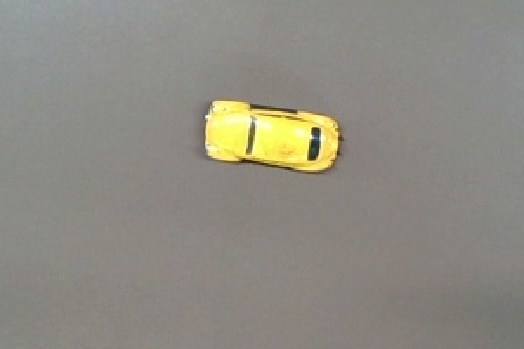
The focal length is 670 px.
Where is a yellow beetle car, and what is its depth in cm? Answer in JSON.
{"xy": [301, 141], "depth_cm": 51.7}
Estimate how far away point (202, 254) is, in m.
0.574
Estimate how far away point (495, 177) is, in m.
0.549
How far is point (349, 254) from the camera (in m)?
0.568
